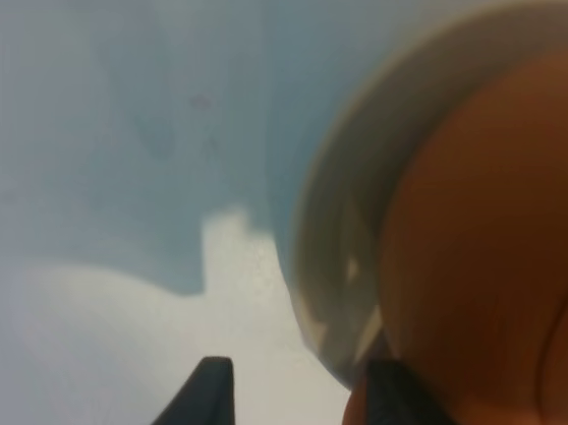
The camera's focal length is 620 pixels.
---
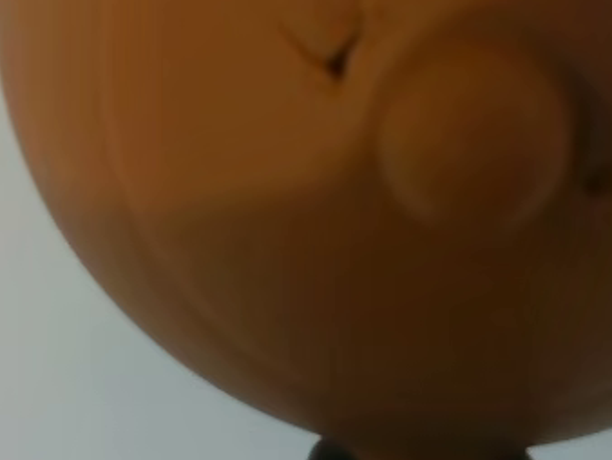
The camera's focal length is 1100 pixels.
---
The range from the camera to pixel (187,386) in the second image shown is 13.7 inches.
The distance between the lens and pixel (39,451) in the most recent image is 14.2 inches.
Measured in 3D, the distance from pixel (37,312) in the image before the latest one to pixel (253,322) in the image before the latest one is 2.1 inches.
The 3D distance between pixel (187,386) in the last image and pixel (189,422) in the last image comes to 0.4 inches.
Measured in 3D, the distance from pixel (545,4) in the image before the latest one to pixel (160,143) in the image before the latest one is 3.5 inches.
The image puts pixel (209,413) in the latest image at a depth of 13.7 inches.
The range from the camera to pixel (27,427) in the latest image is 14.1 inches.
